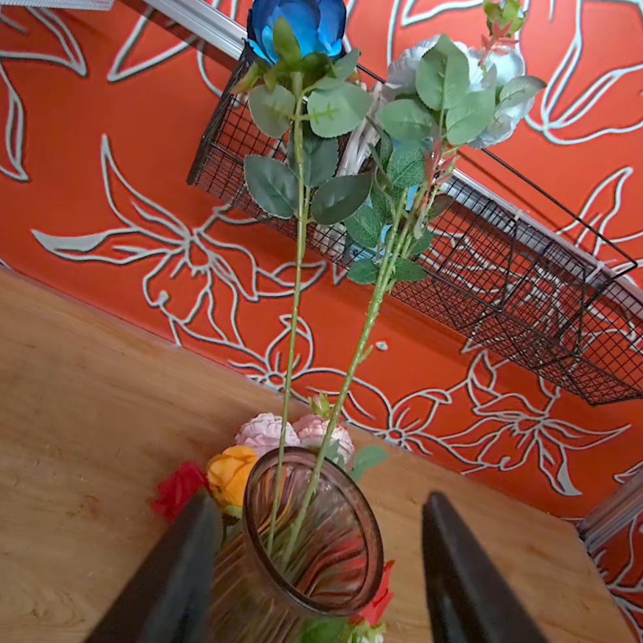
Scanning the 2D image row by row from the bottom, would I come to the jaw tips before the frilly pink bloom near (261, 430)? yes
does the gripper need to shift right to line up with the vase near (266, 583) no
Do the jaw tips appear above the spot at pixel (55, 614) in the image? yes
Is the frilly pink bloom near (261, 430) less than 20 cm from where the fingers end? no
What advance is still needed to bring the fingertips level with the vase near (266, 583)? 0.078 m
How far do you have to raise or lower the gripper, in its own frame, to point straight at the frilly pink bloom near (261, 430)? down by 0.304 m
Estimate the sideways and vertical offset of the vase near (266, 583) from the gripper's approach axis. left by 0.024 m, down by 0.160 m
